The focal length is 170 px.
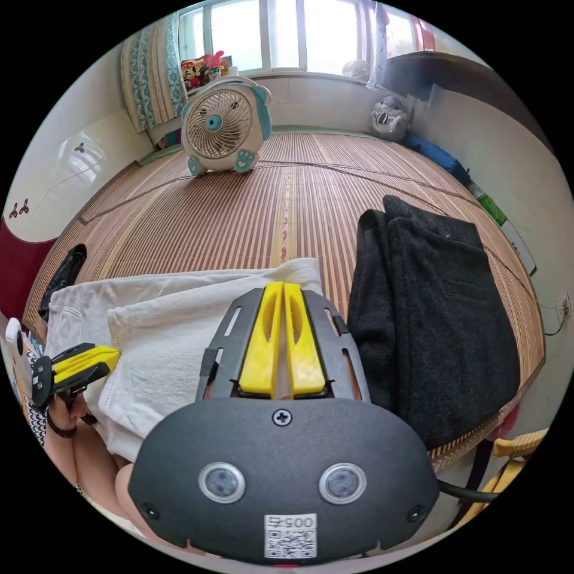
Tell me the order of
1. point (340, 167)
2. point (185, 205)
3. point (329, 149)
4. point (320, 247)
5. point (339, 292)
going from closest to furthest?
point (339, 292) < point (320, 247) < point (185, 205) < point (340, 167) < point (329, 149)

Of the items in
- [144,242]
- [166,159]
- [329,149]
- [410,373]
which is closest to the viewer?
[410,373]

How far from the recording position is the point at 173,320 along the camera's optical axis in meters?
0.159

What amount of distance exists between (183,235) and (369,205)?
1.219ft

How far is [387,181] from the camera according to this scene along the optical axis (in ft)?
1.185

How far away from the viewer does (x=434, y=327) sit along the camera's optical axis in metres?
0.133

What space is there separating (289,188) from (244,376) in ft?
1.228

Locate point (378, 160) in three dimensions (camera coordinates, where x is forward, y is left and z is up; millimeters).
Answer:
(470, -344, 491)

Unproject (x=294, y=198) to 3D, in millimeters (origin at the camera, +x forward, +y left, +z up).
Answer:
(310, -12, 183)

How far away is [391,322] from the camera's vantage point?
153 mm

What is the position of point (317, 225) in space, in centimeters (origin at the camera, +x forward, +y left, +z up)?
(26.4, -4.8, 10.7)

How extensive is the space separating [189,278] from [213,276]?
0.036m

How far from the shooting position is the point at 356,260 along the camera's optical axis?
223 millimetres

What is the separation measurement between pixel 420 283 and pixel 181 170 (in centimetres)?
80.3

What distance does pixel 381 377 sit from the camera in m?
0.134

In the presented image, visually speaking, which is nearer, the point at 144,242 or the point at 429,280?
the point at 429,280

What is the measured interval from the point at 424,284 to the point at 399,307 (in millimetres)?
50

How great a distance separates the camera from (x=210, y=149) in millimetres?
349

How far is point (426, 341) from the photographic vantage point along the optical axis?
4.90 inches

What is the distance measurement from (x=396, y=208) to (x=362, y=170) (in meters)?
0.328

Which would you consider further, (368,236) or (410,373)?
(368,236)

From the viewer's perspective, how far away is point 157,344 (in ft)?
0.482

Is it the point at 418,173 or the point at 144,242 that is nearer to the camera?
the point at 144,242
